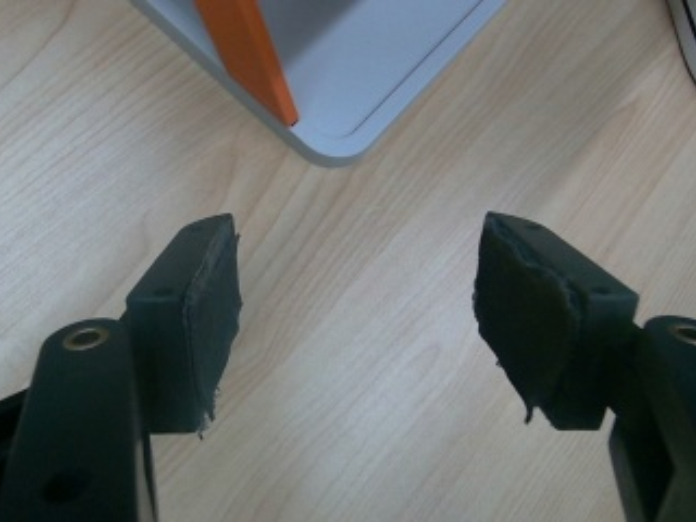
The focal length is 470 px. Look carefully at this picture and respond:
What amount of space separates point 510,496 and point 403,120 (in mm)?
183

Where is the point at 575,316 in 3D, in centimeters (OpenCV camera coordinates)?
(3.7, 0.9, 7.8)

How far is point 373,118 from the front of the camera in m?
0.223

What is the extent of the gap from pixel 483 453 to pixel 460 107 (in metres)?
0.170

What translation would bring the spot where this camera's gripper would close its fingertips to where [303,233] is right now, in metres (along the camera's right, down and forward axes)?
(-0.020, -0.008, 0.104)

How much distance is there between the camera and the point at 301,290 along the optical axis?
20.6 cm

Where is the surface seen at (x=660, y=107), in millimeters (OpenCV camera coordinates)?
(184, -91, 286)

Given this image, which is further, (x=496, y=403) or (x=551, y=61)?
(x=551, y=61)

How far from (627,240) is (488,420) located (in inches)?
5.01

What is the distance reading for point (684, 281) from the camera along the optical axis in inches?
10.36

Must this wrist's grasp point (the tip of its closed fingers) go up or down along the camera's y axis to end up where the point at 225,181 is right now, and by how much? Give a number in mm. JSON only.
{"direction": "up", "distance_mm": 31}

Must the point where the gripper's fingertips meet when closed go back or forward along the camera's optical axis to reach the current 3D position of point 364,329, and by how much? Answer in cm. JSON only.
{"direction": "forward", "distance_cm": 10.2}

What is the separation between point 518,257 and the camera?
3.66 inches

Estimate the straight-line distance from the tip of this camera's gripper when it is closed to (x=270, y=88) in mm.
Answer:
112

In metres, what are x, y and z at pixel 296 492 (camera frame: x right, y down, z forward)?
(-0.021, 0.093, 0.189)

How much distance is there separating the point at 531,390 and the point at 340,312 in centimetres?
12.6

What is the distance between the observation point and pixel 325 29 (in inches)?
9.06

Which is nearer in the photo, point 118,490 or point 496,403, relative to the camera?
point 118,490

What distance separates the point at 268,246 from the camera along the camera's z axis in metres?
0.207

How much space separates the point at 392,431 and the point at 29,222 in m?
0.173

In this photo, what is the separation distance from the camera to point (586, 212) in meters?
0.256

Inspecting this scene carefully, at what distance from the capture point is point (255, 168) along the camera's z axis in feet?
0.698

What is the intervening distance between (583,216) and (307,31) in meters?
0.171

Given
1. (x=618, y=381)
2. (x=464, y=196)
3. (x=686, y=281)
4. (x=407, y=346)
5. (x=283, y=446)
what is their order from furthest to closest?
(x=686, y=281) → (x=464, y=196) → (x=407, y=346) → (x=283, y=446) → (x=618, y=381)

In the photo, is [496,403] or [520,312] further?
[496,403]

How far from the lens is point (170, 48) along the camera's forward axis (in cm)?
21.4

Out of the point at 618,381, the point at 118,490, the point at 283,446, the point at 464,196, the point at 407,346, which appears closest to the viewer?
the point at 118,490
